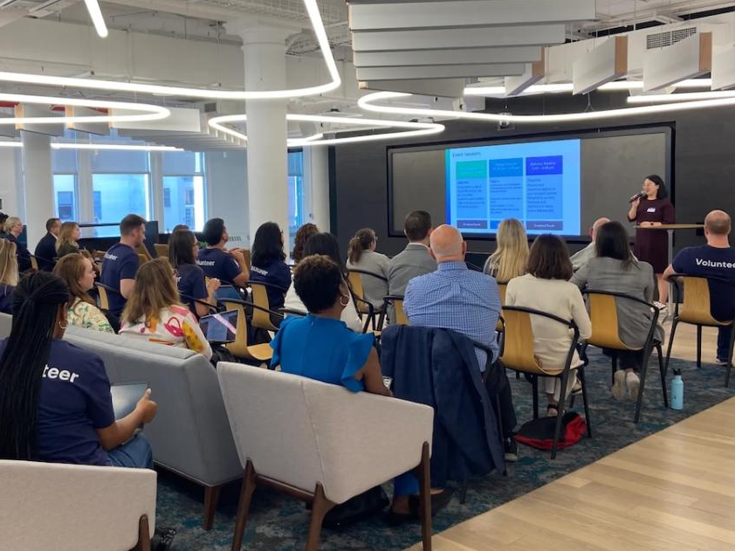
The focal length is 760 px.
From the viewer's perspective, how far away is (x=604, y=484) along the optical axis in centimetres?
387

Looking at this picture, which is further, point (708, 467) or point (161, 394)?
point (708, 467)

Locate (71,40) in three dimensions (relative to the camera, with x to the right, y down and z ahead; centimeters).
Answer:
(-344, -273, 870)

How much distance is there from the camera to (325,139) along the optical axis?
583 inches

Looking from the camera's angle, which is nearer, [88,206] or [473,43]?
[473,43]

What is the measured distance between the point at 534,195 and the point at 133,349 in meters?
9.34

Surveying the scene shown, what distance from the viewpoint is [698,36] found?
5846mm

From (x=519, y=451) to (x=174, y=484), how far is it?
190 cm

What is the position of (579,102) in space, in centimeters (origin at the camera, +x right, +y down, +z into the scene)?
(308, -252, 1113)

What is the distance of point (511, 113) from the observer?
39.7ft

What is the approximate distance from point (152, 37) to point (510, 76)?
4.87 m

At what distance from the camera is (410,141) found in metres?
13.6

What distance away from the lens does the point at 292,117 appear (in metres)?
10.4

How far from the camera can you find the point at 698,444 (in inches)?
176

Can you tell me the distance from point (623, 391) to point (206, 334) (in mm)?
2829

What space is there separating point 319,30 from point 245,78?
502cm

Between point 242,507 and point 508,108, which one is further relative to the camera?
point 508,108

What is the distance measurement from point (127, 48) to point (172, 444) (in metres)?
7.13

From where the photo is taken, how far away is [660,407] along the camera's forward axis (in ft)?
17.0

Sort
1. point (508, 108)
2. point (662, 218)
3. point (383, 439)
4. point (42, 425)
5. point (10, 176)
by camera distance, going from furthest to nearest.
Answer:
point (10, 176), point (508, 108), point (662, 218), point (383, 439), point (42, 425)

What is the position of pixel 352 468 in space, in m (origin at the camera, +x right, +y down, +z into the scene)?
(-0.06, 0.68, 2.72)

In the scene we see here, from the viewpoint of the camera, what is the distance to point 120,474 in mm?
2273

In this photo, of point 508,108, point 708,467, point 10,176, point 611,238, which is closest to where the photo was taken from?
point 708,467
